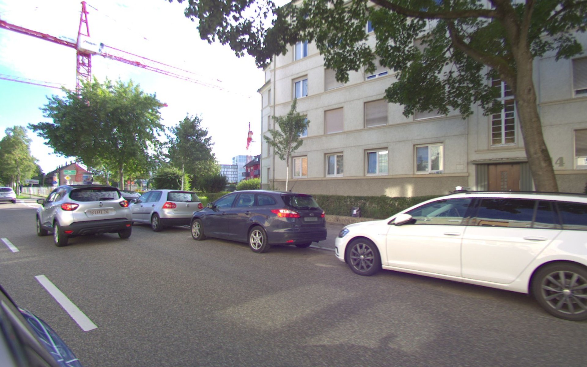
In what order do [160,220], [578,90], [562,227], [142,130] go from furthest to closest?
1. [142,130]
2. [578,90]
3. [160,220]
4. [562,227]

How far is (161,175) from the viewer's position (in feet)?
104

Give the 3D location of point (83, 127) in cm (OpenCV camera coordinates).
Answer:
(-1610, -416, 2383)

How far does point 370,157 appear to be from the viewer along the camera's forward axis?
20.0 metres

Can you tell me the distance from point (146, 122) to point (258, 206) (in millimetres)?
23493

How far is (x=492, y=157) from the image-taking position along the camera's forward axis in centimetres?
1477

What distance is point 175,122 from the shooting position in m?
20.2

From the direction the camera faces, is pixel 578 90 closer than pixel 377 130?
Yes

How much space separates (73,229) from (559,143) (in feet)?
59.5

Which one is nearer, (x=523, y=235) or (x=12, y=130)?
(x=523, y=235)

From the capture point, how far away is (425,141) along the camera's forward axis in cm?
1725

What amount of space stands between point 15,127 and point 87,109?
74.5m

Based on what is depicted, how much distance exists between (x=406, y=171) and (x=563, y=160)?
269 inches

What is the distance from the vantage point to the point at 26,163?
2819 inches

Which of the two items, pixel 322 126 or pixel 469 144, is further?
pixel 322 126

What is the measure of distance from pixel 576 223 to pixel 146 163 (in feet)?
95.3

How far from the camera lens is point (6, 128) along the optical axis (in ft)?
246

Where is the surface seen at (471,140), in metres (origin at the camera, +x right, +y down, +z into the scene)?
(9.40, -2.11, 15.67)

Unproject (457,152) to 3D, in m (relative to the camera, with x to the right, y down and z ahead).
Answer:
(8.85, -1.55, 16.03)

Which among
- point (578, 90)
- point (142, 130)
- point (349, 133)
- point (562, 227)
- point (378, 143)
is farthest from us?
point (142, 130)

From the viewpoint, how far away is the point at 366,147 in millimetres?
19683

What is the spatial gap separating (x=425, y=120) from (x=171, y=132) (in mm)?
15448

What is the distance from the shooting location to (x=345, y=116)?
67.7 feet
